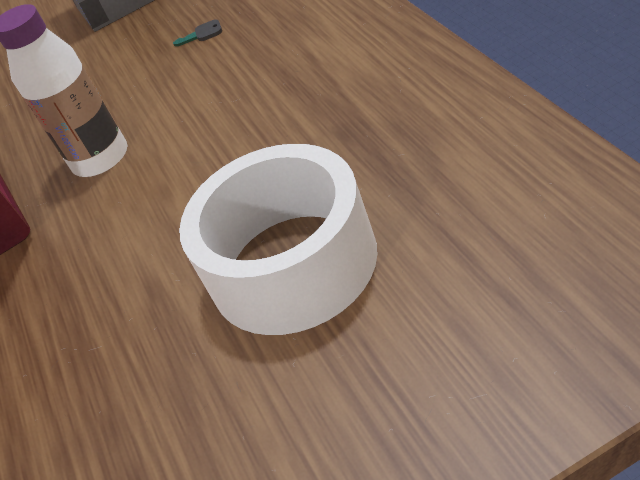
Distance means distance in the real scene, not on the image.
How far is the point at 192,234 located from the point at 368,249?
94 millimetres

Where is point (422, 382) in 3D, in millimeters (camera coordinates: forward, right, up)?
(397, 49, -68)

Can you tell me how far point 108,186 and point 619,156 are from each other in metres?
0.332

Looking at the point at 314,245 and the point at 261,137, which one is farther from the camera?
the point at 261,137

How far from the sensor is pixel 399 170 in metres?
0.503

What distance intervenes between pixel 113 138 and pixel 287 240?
0.568ft

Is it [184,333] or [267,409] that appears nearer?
[267,409]

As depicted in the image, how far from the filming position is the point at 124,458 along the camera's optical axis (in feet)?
1.361

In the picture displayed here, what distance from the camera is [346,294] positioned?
0.436 m

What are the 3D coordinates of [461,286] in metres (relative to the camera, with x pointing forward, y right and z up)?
(0.429, 0.073, -0.024)

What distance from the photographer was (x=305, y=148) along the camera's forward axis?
0.465m

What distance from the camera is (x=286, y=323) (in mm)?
434

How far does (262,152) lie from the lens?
473 mm

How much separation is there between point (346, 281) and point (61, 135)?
0.248 metres

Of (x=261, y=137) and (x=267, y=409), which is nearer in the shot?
(x=267, y=409)

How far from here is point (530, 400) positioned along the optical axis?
0.374 meters

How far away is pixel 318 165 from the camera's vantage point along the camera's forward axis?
17.86 inches

